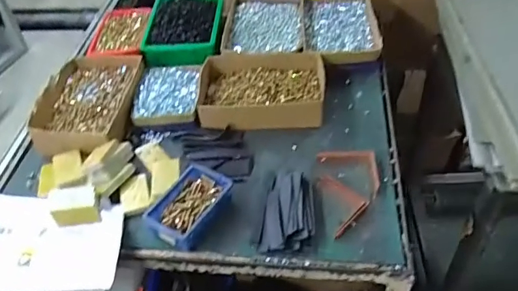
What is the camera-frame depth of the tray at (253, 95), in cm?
103.0
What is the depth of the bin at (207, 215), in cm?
81.9
